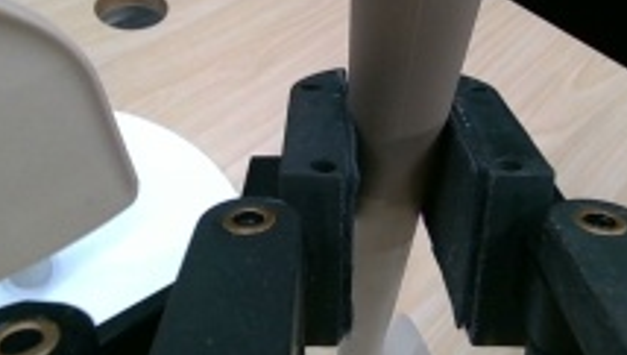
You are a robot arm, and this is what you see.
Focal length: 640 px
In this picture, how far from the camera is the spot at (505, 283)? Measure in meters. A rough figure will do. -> 0.09 m
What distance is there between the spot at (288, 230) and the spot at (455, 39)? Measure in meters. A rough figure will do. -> 0.03 m
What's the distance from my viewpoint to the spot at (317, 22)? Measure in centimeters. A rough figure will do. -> 46 cm
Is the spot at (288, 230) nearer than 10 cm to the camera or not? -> yes
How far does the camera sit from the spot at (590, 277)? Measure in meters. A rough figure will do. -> 0.07 m
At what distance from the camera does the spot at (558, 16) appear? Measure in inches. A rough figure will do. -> 53 in
